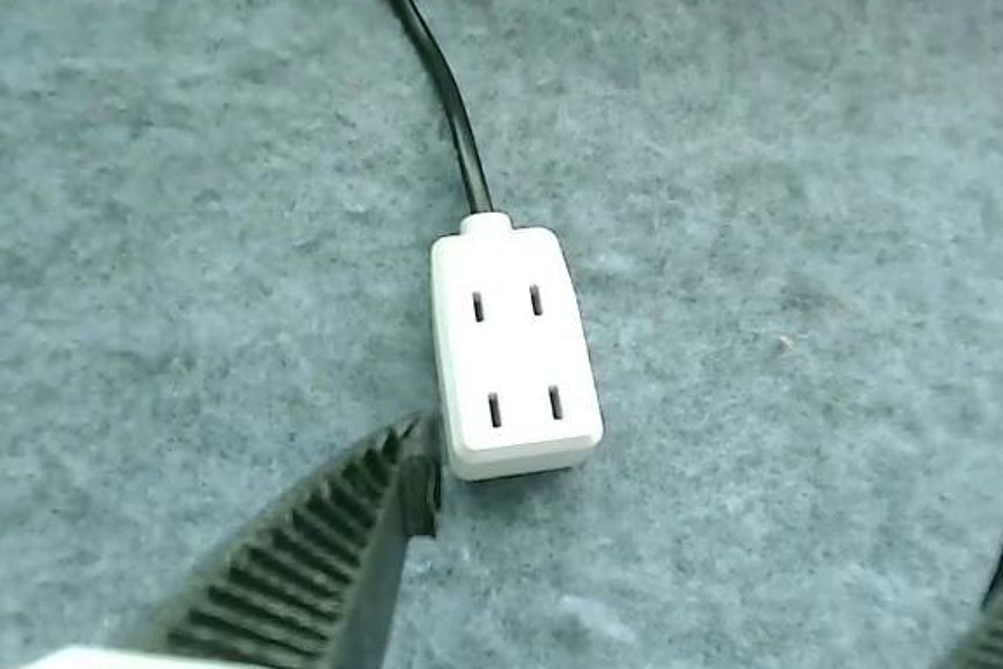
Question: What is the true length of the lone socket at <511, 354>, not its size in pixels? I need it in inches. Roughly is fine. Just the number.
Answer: 2

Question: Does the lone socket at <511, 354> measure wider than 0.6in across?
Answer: yep

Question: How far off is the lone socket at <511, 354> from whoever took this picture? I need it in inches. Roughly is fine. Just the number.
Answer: 6

